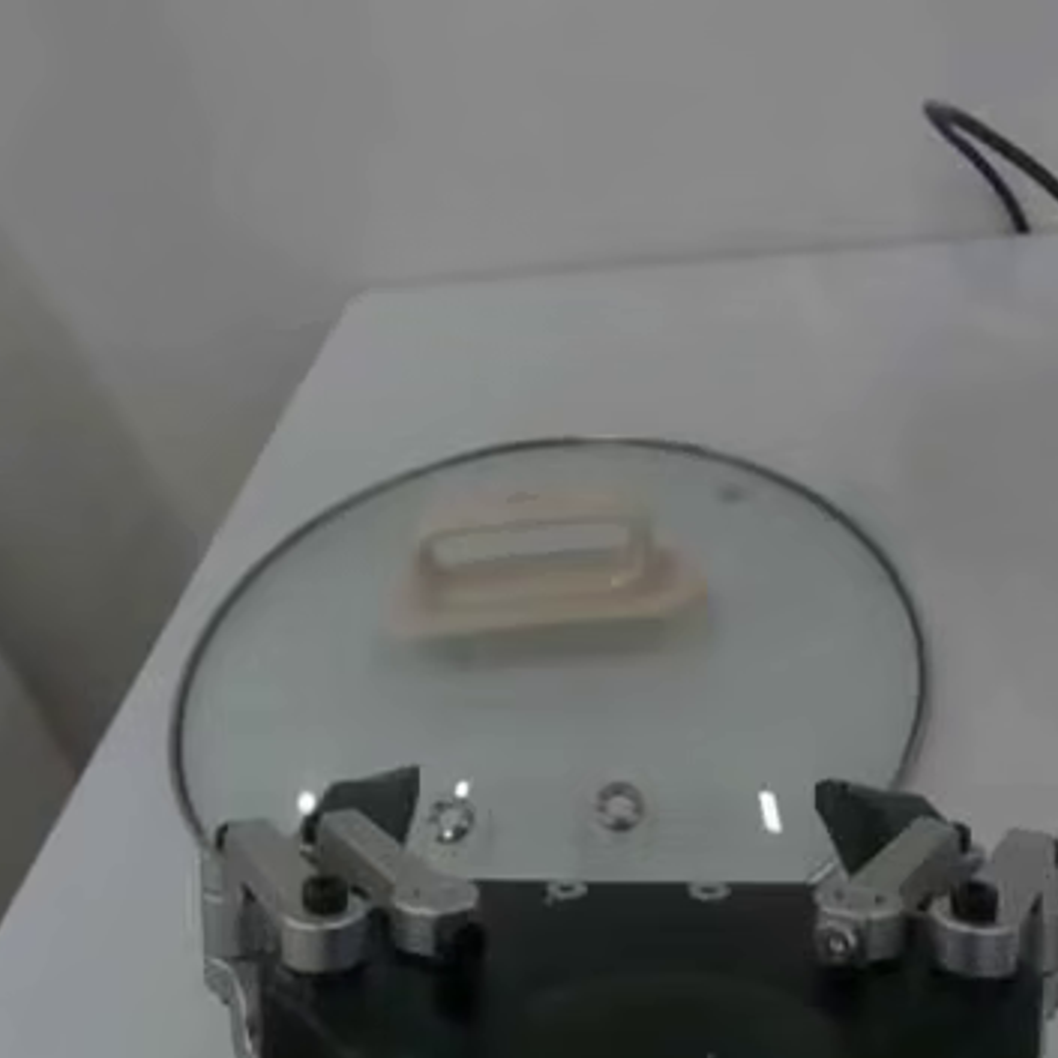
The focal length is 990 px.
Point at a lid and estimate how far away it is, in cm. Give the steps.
Location: (558, 666)
Edges: (190, 660), (921, 660)
Size in the image = 921 - 190 = 731 px
Physical size ≈ 28.1 cm
Depth = focal length · physical size / size in the image = 990 · 28.1 / 731 = 38.1 cm
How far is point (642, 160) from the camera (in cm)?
62.7
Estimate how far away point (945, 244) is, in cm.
65.0
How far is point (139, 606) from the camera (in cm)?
86.4
